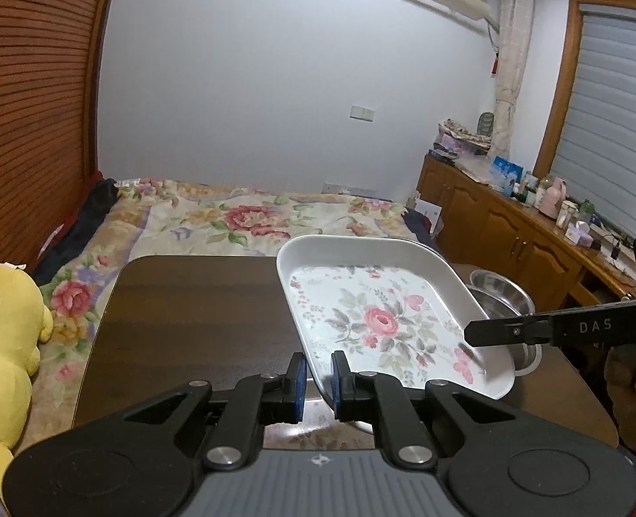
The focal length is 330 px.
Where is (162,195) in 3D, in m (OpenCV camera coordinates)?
(-0.641, -0.268, 1.223)

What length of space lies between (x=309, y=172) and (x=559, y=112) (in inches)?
69.49

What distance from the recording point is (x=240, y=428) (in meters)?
0.067

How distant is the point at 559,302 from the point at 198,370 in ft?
4.913

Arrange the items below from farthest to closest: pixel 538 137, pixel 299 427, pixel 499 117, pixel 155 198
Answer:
pixel 499 117, pixel 538 137, pixel 155 198, pixel 299 427

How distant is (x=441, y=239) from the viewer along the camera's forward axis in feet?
6.968

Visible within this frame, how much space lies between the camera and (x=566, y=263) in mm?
1150

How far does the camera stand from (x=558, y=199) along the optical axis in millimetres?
1402

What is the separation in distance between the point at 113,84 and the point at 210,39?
672 mm

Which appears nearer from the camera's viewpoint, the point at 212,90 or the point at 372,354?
the point at 372,354

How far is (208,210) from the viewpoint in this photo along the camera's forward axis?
123.3cm

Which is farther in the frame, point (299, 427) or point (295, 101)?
point (295, 101)

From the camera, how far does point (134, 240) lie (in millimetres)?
931

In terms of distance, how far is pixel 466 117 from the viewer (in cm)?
220.2

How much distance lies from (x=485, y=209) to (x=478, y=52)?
1.374 metres

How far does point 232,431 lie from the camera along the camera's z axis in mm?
65

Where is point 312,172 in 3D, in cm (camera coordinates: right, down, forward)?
(-4.1, -59.9, 221.5)

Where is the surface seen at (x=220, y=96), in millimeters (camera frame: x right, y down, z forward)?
(-605, -1021, 1800)

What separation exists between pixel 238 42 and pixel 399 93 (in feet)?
3.697

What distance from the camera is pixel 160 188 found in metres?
1.261

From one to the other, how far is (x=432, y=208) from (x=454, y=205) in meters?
0.196

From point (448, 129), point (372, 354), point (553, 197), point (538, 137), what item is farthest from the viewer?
point (448, 129)
